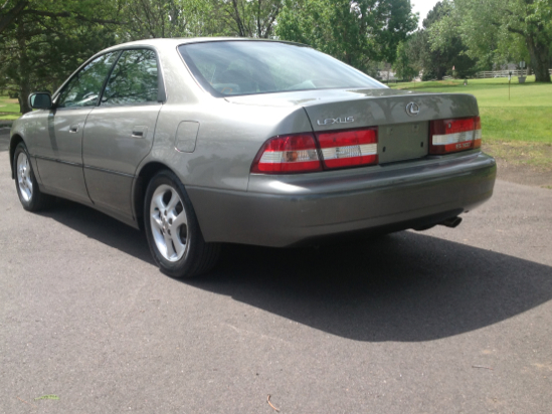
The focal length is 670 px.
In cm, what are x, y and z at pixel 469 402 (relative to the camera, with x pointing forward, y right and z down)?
(273, 79, 80)

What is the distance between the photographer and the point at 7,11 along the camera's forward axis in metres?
25.1

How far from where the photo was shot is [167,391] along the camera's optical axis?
2.88 metres

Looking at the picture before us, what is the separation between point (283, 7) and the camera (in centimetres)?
4454

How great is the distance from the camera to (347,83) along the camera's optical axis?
15.5ft

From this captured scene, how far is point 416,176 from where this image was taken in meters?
3.89

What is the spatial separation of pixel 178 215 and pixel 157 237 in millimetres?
344

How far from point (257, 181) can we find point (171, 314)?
36.5 inches

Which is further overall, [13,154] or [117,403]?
[13,154]

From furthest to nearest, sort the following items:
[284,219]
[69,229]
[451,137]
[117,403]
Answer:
[69,229], [451,137], [284,219], [117,403]

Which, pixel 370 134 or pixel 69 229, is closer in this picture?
pixel 370 134

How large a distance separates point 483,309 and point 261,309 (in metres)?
1.26

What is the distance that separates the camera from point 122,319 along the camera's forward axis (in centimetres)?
378

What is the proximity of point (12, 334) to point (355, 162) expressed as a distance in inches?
82.6

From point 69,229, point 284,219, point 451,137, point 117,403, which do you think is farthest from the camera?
point 69,229

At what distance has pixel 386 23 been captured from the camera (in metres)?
60.6

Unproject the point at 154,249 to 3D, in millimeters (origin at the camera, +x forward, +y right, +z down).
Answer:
(4651, -852, 299)

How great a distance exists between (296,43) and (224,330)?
2962mm

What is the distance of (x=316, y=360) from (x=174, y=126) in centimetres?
187

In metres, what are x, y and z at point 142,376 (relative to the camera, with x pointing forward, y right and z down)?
(3.04, -0.61, 0.77)

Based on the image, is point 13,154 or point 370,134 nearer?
point 370,134

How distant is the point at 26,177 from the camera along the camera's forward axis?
6805 mm

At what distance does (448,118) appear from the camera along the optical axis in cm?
425
